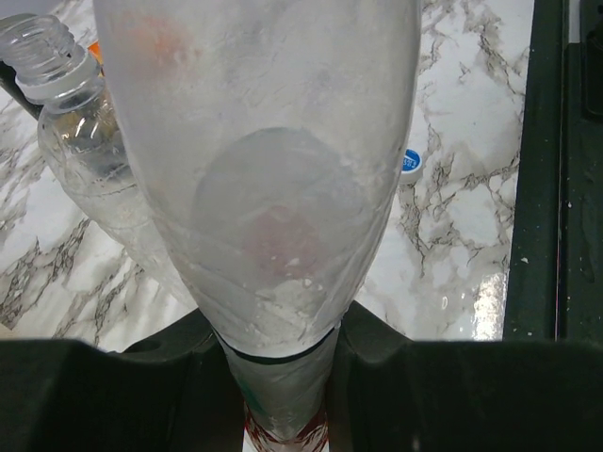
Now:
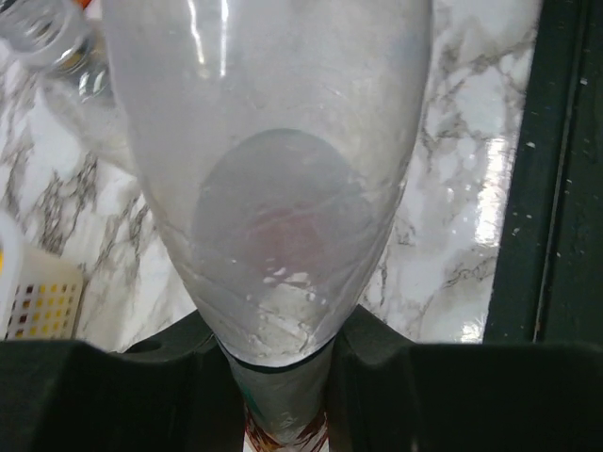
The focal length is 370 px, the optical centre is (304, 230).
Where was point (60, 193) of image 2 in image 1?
[35, 263]
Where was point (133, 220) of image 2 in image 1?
[103, 298]
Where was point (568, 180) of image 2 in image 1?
[567, 297]
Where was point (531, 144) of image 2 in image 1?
[525, 259]
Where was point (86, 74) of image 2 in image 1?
[84, 116]
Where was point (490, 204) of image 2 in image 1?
[487, 316]
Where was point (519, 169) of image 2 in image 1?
[515, 281]
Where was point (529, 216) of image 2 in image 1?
[530, 332]
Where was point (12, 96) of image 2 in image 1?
[21, 169]
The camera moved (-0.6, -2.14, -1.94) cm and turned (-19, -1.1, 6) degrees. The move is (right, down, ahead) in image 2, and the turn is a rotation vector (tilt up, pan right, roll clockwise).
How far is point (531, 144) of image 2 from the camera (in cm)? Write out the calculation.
Same point in image 1: (525, 259)
Lens distortion: small
Corrected for the turn = (525, 259) rotated by (19, 1.1, -6) degrees = (539, 109)
Disparity in y = 109 - 144 = -35 px
Pixels from centre = 109 - 230 = -121 px
Depth = (focal length * move down - pixels from centre * move ahead) / disparity = (370 * (-2.14) - (-121) * (-1.94)) / (-35) = (-791.8 - 234.74) / (-35) = -1026.54 / (-35) = 29.3 cm
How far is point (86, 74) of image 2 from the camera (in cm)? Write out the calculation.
Same point in image 1: (84, 116)
Lens distortion: small
Corrected for the turn = (84, 116) rotated by (19, 1.1, -6) degrees = (38, -7)
Disparity in y = -7 - 74 = -81 px
Pixels from centre = -7 - 230 = -237 px
Depth = (focal length * move down - pixels from centre * move ahead) / disparity = (370 * (-2.14) - (-237) * (-1.94)) / (-81) = (-791.8 - 459.78) / (-81) = -1251.58 / (-81) = 15.5 cm
